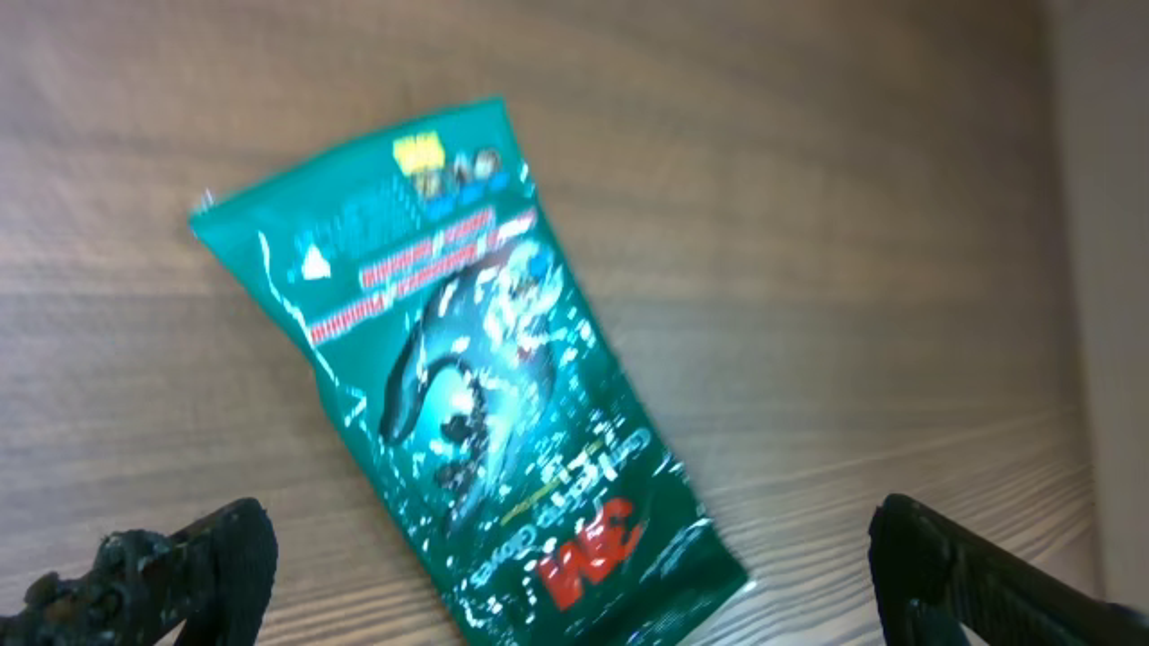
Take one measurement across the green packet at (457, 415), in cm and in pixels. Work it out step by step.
Physical size ≈ 13.2 cm
Endpoints: (361, 466), (603, 340)
Apparent size = √((603 − 361)² + (466 − 340)²) = 273 px
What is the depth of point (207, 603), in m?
0.079
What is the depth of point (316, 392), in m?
0.244
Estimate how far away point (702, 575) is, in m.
0.326
